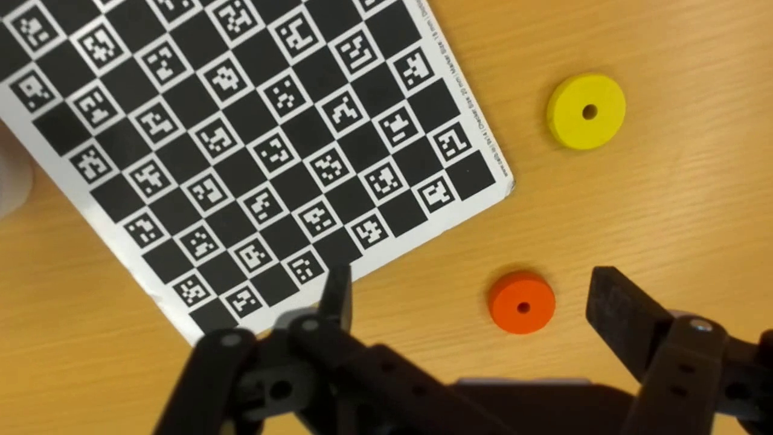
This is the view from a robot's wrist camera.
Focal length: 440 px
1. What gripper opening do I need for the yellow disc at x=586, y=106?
3.7 centimeters
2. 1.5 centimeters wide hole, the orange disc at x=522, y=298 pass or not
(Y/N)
N
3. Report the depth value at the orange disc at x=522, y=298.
25.0 centimeters
